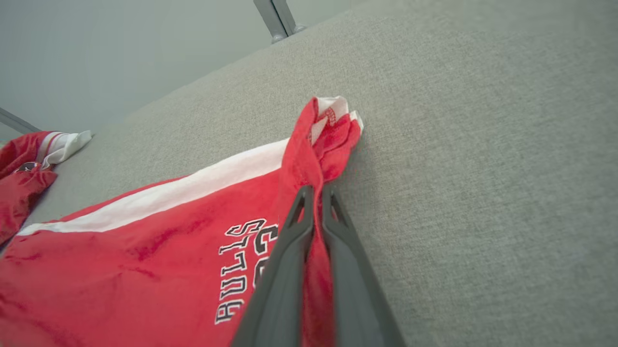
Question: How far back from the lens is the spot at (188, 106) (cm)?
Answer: Around 32cm.

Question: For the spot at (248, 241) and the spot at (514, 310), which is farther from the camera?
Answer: The spot at (248, 241) is deeper.

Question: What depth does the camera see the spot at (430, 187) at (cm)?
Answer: About 14cm.

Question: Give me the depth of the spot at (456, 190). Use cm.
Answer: It's roughly 14cm from the lens.

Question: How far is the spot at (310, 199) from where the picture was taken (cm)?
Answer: 9cm from the camera.

